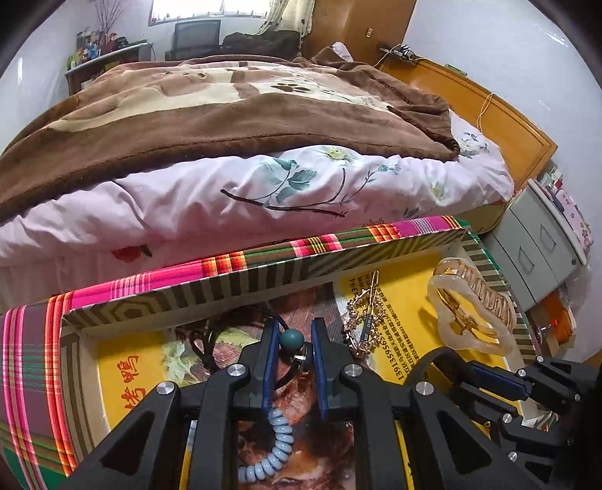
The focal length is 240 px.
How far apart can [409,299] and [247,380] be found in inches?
5.44

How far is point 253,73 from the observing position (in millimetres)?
768

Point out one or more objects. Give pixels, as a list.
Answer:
- blue coil hair tie (277,440)

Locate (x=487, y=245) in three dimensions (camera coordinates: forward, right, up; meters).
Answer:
(0.771, 0.800, 0.017)

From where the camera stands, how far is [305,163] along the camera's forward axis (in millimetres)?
358

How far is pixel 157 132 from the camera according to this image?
13.09 inches

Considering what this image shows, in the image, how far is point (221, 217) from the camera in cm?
29.8

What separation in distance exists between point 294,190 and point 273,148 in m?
0.099

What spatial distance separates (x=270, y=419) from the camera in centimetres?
9.2

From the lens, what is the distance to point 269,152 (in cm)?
36.2

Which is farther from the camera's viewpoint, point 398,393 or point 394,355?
point 394,355

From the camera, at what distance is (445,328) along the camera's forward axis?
0.144m

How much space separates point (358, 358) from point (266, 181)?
259 mm

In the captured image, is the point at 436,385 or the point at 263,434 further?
the point at 436,385

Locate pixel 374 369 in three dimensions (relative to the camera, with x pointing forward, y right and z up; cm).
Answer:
(12.4, 4.6, -7.5)

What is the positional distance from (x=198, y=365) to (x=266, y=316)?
1.96 inches

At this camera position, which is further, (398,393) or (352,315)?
(352,315)

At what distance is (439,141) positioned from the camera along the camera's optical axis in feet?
2.224
